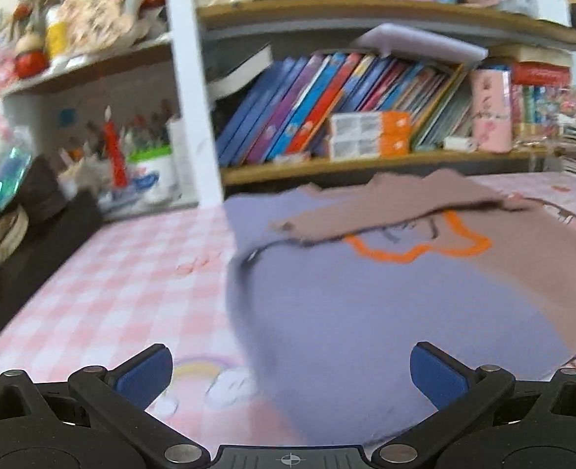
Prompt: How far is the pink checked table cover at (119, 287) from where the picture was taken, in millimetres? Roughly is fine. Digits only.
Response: 350

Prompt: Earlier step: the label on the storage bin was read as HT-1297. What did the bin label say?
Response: HT-1297

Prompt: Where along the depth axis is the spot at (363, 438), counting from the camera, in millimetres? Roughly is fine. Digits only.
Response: 150

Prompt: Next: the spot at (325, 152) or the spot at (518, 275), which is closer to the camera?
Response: spot at (518, 275)

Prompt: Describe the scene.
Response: A blue and brown piece of clothing or cloth with an orange curved mark lies spread on a table with a pink and white checked cover. Behind it, wooden shelves hold a row of colorful books, an orange and white box and other items. A black gripper with two blue pads is at the bottom of the view.

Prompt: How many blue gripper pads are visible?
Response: There are two blue gripper pads visible.

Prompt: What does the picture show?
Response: A robot gripper faces a partly folded blue and brown cloth item on a checked table cover, with shelves of books behind.

